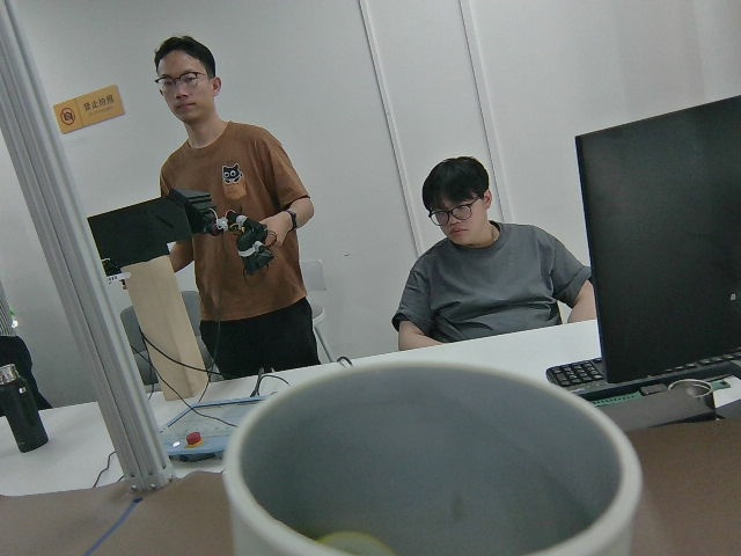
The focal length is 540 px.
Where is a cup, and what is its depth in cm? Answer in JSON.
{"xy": [395, 458], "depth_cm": 15.4}
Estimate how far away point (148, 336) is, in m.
1.485
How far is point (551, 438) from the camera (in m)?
0.135
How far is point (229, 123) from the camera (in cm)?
189.7
